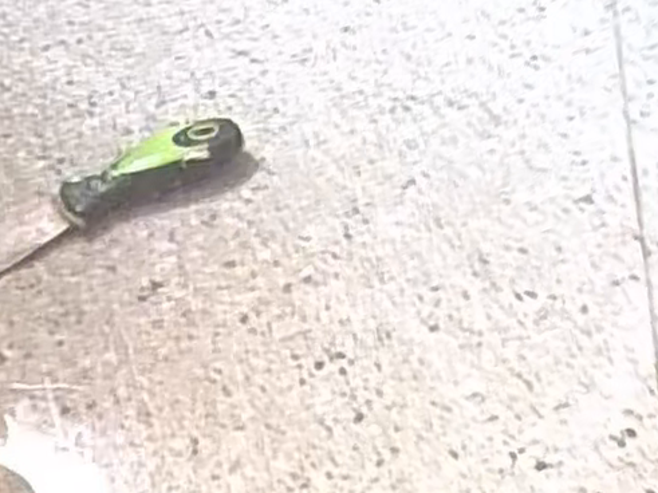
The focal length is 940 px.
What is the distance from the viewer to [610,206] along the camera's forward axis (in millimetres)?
533

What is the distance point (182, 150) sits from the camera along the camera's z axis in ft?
1.741

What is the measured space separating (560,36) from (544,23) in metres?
0.017

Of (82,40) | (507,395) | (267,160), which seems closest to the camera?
(507,395)

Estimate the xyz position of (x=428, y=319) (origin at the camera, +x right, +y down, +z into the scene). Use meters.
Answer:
(0.051, 0.038, 0.486)

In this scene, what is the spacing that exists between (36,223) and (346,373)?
0.649ft

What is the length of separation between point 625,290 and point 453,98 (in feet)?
0.551

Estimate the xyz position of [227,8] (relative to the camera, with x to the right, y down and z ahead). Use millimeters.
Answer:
(-72, -168, 658)

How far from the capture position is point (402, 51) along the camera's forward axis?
61.9 cm

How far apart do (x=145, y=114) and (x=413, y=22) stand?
0.638 ft

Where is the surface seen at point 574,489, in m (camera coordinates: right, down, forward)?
(0.111, 0.110, 0.427)

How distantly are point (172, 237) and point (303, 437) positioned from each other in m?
0.144

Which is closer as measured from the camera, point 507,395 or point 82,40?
point 507,395

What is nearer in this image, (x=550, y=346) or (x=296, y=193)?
(x=550, y=346)

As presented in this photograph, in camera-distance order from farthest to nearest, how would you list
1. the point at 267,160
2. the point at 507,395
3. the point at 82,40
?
the point at 82,40 → the point at 267,160 → the point at 507,395

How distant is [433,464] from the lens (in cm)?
43.7

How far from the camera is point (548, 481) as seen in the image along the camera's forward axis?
1.407 feet

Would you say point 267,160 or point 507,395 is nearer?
point 507,395

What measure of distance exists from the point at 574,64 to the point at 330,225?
0.204 metres

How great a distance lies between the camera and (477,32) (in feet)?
2.068

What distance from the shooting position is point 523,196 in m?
0.538

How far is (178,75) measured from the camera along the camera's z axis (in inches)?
24.00

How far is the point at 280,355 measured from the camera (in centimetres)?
47.5
